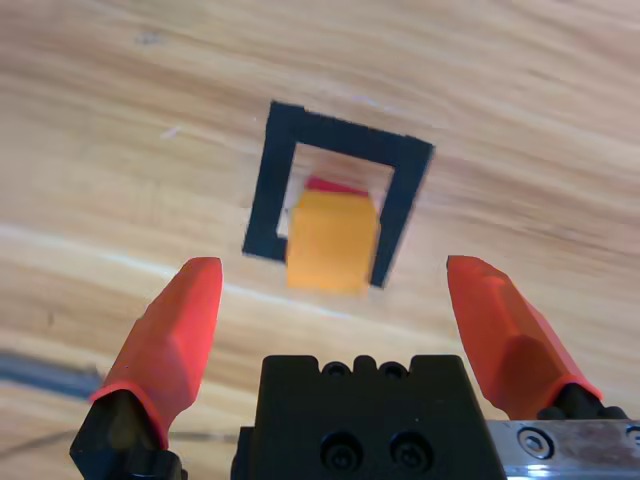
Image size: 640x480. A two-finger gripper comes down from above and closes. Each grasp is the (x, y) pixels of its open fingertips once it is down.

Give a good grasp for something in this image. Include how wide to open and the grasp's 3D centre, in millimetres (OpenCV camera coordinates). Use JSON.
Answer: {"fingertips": [[274, 226], [389, 239]], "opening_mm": 61, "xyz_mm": [6, -8, 209]}

